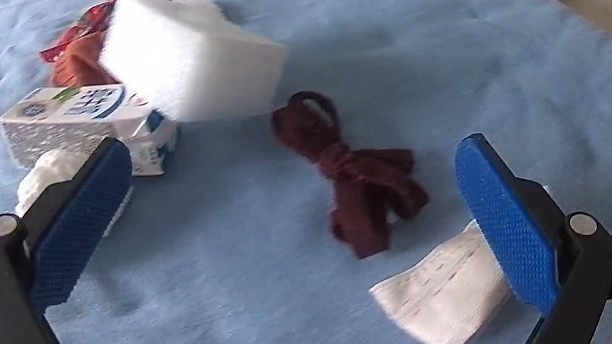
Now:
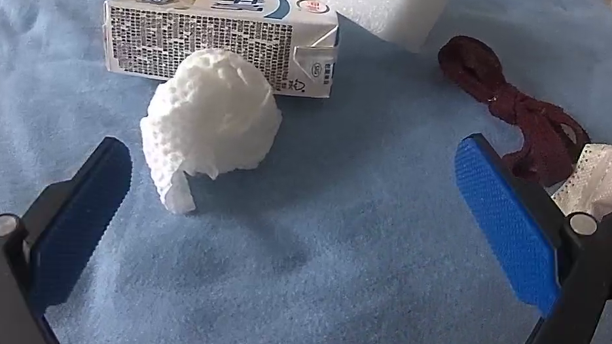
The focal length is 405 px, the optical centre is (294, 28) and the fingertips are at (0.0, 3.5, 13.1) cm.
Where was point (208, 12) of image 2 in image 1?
[58, 119]
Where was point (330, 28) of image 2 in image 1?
[141, 120]
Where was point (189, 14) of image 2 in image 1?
[47, 122]
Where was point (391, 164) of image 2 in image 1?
[214, 228]
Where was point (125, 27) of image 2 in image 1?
[13, 136]
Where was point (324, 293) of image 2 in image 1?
[144, 331]
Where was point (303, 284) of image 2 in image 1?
[130, 324]
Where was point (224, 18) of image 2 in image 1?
[68, 123]
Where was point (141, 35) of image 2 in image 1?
[24, 141]
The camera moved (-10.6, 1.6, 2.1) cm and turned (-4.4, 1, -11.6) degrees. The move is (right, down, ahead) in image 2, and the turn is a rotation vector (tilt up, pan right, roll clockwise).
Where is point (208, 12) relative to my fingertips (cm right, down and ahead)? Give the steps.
In image 1: (58, 119)
Lens distortion: too large to triangulate
Depth ~ 17.6 cm
Right of the camera = (x - centre x) * depth / focal length = (208 - 294) * 17.6 / 405 = -3.7 cm
Down from the camera = (y - centre y) * depth / focal length = (12 - 28) * 17.6 / 405 = -0.7 cm
From the fingertips = (right, down, depth) - fingertips = (-3.7, -0.7, 17.6) - (0.0, 3.5, 13.1) = (-3.7, -4.2, 4.5) cm
Would the fingertips close on that exact spot? no
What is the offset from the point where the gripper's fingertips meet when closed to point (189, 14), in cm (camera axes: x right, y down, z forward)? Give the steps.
In image 1: (47, 122)
Lens distortion: too large to triangulate
Depth ~ 17.6 cm
Right of the camera = (x - centre x) * depth / focal length = (189 - 294) * 17.6 / 405 = -4.6 cm
Down from the camera = (y - centre y) * depth / focal length = (14 - 28) * 17.6 / 405 = -0.6 cm
From the fingertips = (right, down, depth) - fingertips = (-4.6, -0.6, 17.6) - (0.0, 3.5, 13.1) = (-4.6, -4.1, 4.5) cm
Would the fingertips close on that exact spot? no
